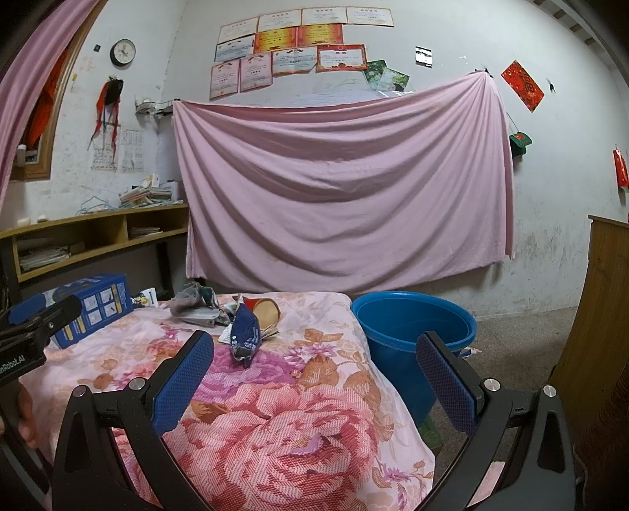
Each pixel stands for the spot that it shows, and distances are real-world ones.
Q1. how far is it pixel (397, 410) to pixel (217, 329)
Answer in a sentence.
A1. The actual distance between pixel (397, 410) and pixel (217, 329) is close to 27.2 cm.

Q2. Can you tell how far pixel (352, 234) is from the camera? Answer in a sentence.
A2. The depth at pixel (352, 234) is 114.2 cm.

Q3. What distance is there between pixel (448, 275) and pixel (305, 285)? Answer in a sentence.
A3. Measured point to point, pixel (448, 275) and pixel (305, 285) are 73.1 cm apart.

Q4. At what distance from the camera does pixel (217, 329) appear? Answer in a sentence.
A4. From the lens, pixel (217, 329) is about 33.9 cm away.

Q5. Let me know whether pixel (397, 410) is farther from the camera than 50 cm. Write 1 for yes and 0 for no.
A5. 0

Q6. Range to pixel (305, 285)? Answer in a sentence.
A6. From the lens, pixel (305, 285) is about 117.6 cm away.

Q7. Say the depth of pixel (448, 275). Answer in a sentence.
A7. In camera coordinates, pixel (448, 275) has a depth of 109.3 cm.

Q8. depth of pixel (420, 215)
Answer in a sentence.
A8. Pixel (420, 215) sits 107.2 cm from the camera.

